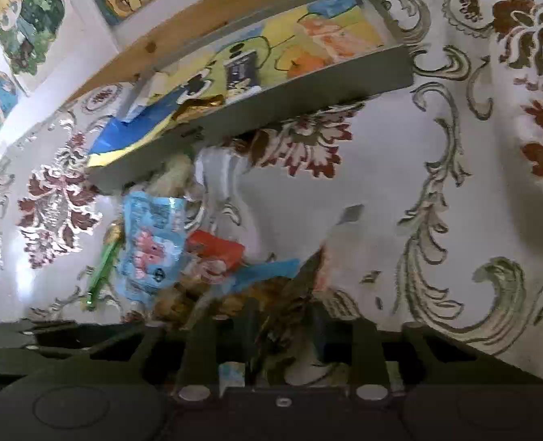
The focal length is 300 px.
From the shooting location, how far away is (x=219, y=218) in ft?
0.74

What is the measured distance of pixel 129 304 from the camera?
0.23 m

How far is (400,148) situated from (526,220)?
9.8 centimetres

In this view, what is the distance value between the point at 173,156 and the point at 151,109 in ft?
0.66

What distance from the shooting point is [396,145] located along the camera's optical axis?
0.18 metres

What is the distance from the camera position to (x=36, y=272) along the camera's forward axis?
0.950 feet

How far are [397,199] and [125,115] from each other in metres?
0.38

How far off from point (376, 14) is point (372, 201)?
0.21 meters

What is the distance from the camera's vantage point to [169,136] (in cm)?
24.7

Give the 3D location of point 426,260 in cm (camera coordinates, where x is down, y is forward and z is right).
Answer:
(2.1, 14.7, 8.4)

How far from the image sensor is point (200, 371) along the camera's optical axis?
6.3 cm

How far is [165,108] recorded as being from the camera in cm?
37.3

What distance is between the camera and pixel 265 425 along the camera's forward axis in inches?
1.79

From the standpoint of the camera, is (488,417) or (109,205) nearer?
(488,417)

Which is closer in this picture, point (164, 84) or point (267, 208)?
point (267, 208)

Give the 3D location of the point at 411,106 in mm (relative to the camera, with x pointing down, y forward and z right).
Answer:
(-79, 180, 94)
